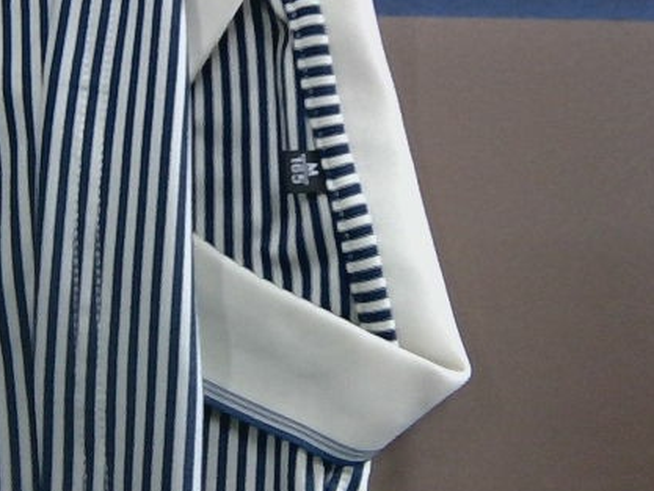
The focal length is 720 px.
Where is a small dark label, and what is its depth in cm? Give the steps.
Position in the image: (298, 163)
Edges: (301, 151), (304, 193)
Size in pixels = √((304 - 301)² + (193 - 151)²) = 42 px
Physical size ≈ 1.3 cm
Depth = focal length × physical size / size in pixels = 720 × 1.3 / 42 = 22.3 cm
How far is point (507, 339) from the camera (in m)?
0.235
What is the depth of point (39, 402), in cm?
21.5
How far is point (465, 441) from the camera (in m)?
0.229
